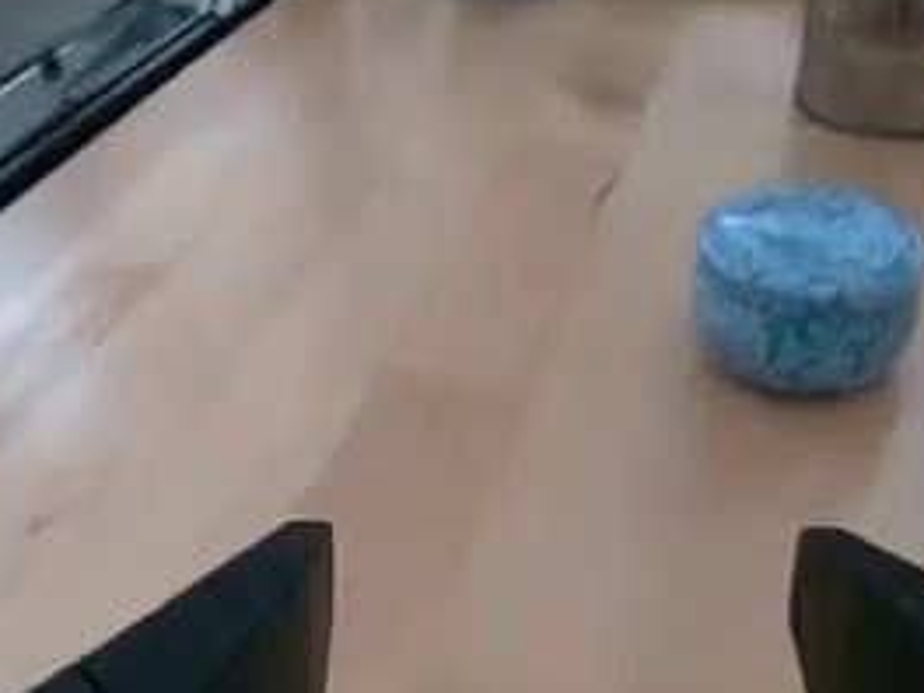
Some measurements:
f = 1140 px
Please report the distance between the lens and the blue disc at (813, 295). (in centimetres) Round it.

about 29 centimetres

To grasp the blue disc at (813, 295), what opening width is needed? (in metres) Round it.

about 0.06 metres

